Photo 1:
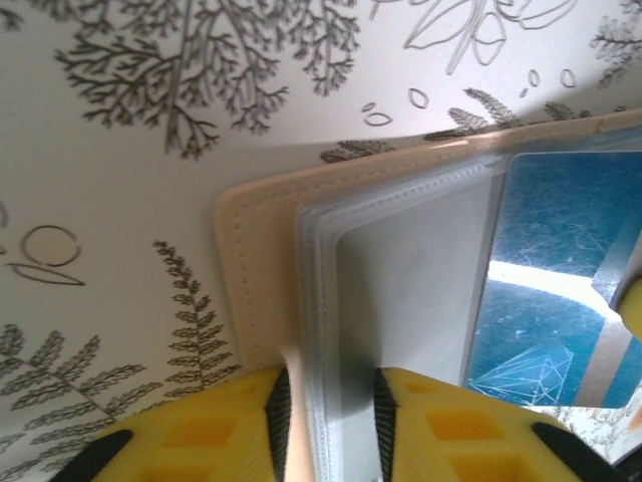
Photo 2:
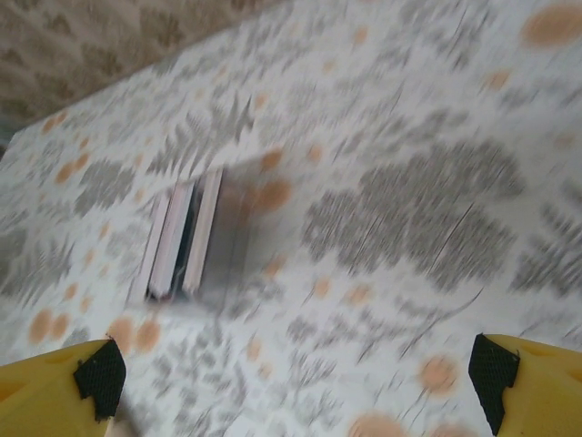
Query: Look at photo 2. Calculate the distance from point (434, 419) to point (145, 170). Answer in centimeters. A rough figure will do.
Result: 39
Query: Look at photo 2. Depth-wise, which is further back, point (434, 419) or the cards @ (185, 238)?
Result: cards @ (185, 238)
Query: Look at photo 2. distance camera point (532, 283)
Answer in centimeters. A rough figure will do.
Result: 20
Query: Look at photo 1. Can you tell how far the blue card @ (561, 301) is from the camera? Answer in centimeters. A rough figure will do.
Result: 11
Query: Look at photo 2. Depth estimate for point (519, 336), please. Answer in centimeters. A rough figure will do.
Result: 19
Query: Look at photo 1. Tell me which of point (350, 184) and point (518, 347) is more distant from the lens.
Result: point (518, 347)
